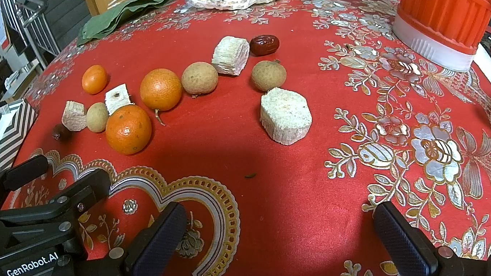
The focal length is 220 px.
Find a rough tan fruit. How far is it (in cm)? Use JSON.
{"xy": [268, 75], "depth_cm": 15.2}
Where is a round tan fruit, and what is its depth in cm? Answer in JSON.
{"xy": [97, 114], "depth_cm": 13.8}
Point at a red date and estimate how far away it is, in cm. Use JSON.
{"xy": [261, 44], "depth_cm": 18.5}
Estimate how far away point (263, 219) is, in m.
0.112
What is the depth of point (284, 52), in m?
0.201
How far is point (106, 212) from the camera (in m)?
0.110
